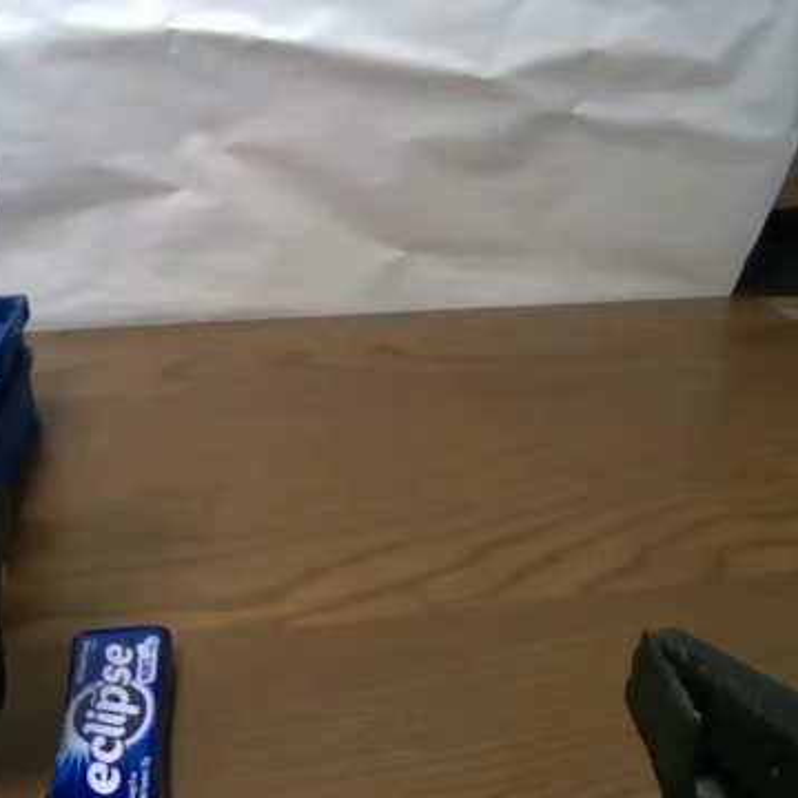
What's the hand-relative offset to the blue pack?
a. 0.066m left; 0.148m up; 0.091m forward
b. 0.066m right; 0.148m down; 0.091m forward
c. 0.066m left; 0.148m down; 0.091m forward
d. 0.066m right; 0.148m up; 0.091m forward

c

